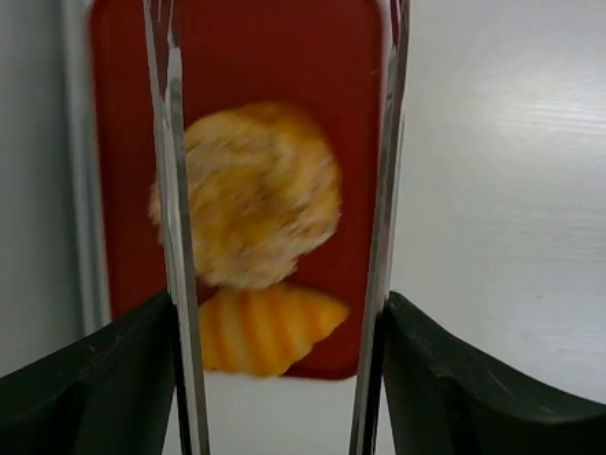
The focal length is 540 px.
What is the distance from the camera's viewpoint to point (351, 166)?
0.40 m

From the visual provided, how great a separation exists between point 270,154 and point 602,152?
0.24 metres

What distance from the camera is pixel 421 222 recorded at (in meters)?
0.41

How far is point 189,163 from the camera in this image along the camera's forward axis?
13.14 inches

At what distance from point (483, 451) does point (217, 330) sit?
0.35 metres

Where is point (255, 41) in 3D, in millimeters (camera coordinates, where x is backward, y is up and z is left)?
(-391, 135, 34)

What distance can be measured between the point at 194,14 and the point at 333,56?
0.351ft

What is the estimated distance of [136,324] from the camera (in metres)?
0.12

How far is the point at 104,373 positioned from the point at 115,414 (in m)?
0.01

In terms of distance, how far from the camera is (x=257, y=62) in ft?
1.29

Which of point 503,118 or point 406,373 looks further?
point 503,118

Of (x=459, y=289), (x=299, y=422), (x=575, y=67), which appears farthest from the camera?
(x=299, y=422)

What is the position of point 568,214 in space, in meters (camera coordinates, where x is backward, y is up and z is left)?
(-0.392, 0.010, -0.195)

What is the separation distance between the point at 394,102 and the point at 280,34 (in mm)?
95

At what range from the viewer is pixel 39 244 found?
478mm

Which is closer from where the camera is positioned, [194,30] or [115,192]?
[194,30]

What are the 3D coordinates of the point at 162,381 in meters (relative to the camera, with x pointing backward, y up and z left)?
(-0.129, -0.037, 0.034)

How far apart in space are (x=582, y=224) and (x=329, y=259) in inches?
7.42

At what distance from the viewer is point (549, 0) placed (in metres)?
0.36

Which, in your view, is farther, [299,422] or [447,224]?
[299,422]

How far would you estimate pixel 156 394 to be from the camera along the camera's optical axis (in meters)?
0.12

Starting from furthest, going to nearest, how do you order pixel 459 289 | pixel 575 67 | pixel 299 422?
pixel 299 422, pixel 459 289, pixel 575 67

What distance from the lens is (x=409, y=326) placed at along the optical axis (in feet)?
0.37
